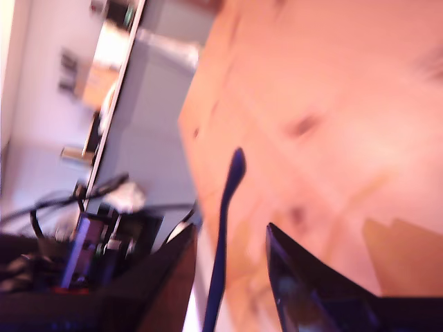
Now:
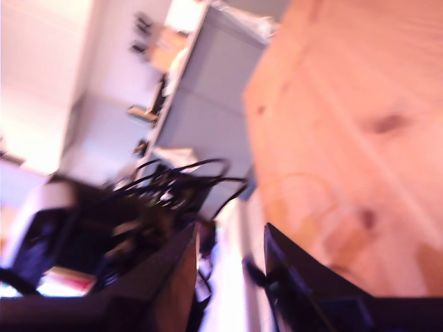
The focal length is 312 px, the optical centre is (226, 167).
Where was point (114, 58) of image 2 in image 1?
[40, 100]
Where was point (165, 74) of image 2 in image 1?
[98, 111]
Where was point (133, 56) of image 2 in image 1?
[62, 96]
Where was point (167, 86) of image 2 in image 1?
[101, 123]
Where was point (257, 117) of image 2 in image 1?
[193, 141]
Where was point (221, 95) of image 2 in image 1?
[159, 126]
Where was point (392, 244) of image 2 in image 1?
[320, 234]
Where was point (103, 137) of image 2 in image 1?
[36, 184]
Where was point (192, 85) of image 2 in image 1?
[128, 118]
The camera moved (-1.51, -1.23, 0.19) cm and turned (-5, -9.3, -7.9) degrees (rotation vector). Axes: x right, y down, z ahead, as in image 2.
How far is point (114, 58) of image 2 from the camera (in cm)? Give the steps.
Same point in image 1: (40, 100)
Lens distortion: small
Without the rotation = (40, 100) rotated by (5, 9.3, 7.9) degrees = (111, 57)
Disparity in x = 111 - 114 = -3 px, too small to triangulate
Depth by eye ≈ 224.8 cm
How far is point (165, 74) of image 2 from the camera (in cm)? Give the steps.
Same point in image 1: (98, 111)
Lens distortion: small
Without the rotation = (98, 111) rotated by (5, 9.3, 7.9) degrees = (162, 73)
Disparity in x = 162 - 165 = -3 px, too small to triangulate
Depth by eye ≈ 228.3 cm
